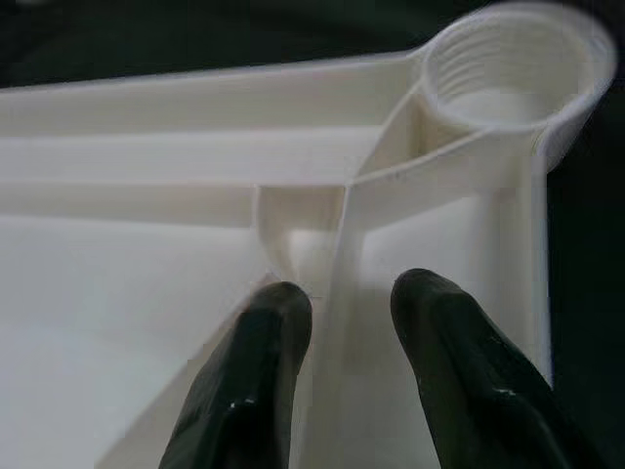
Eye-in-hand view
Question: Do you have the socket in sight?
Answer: Yep.

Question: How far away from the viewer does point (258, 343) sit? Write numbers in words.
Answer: Seven centimetres.

